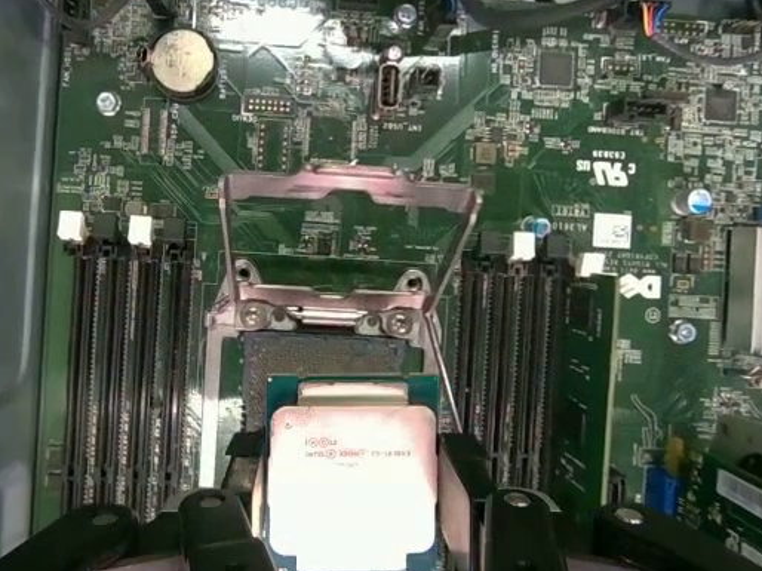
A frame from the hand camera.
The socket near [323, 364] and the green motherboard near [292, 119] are 8.0 centimetres apart.
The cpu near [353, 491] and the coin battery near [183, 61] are 13.5 centimetres apart.
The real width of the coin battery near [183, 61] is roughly 2.2 centimetres.
